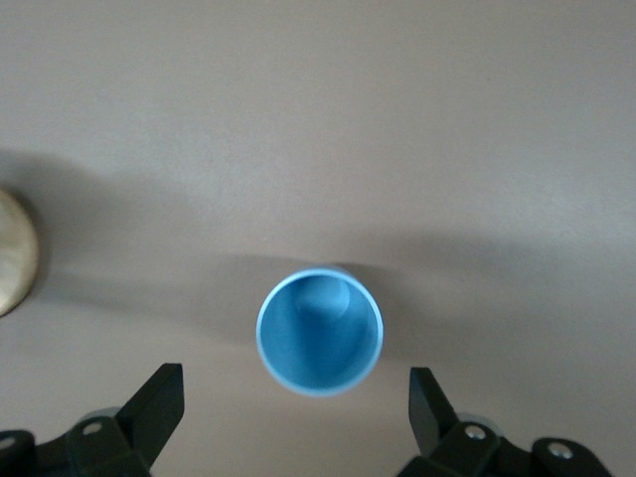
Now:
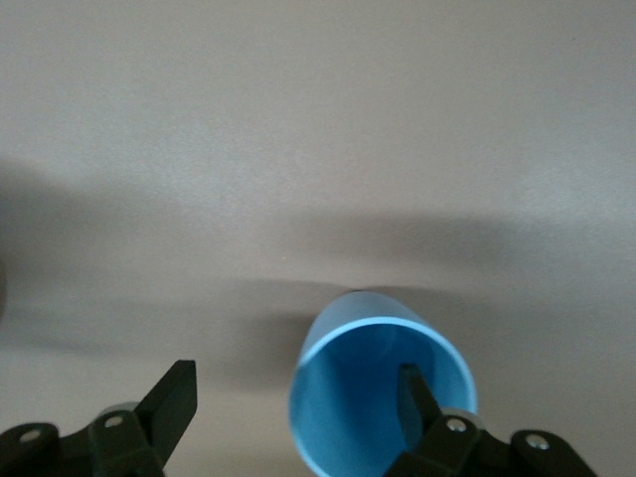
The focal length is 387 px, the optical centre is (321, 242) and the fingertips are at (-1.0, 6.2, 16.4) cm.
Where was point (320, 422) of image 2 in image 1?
[283, 350]
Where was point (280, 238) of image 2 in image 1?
[263, 224]
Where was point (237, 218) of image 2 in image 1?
[230, 207]
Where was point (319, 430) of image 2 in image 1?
[281, 354]
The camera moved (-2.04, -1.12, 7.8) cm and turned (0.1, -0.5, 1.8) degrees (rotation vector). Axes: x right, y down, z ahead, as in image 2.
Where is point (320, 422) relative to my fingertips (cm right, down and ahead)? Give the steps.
Match in image 1: (283, 350)
Lens distortion: small
With the camera's turn undone = (283, 350) rotated by (-0.1, 0.5, -1.8) degrees = (290, 352)
Parallax in y = 352 - 422 = -70 px
Pixels from centre = 352 - 242 = 110 px
Depth = (focal length · move down - pixels from centre · move ahead) / parallax = (387 · (-1.12) - 110 · 7.8) / (-70) = (-433.44 - 858) / (-70) = -1291.44 / (-70) = 18.4 cm
Right of the camera = (x - centre x) · depth / focal length = (320 - 321) · 18.4 / 387 = 0.0 cm
Down from the camera = (y - centre y) · depth / focal length = (422 - 242) · 18.4 / 387 = 8.6 cm
Offset = (right, down, depth) - fingertips = (0.0, 8.6, 18.4) - (-1.0, 6.2, 16.4) = (1.0, 2.4, 2.0) cm
Between the fingers? no
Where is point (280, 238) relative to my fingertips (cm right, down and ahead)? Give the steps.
Match in image 1: (263, 224)
Lens distortion: small
With the camera's turn undone = (263, 224) rotated by (-0.1, 0.5, -1.8) degrees = (266, 226)
Parallax in x = 266 - 280 = -14 px
Pixels from centre = 266 - 321 = -55 px
Depth = (focal length · move right - pixels from centre · move ahead) / parallax = (387 · (-2.04) - (-55) · 7.8) / (-14) = (-789.48 - (-429)) / (-14) = -360.48 / (-14) = 25.7 cm
Right of the camera = (x - centre x) · depth / focal length = (280 - 321) · 25.7 / 387 = -2.7 cm
Down from the camera = (y - centre y) · depth / focal length = (238 - 242) · 25.7 / 387 = -0.3 cm
Offset = (right, down, depth) - fingertips = (-2.7, -0.3, 25.7) - (-1.0, 6.2, 16.4) = (-1.7, -6.5, 9.3) cm
Between the fingers? no
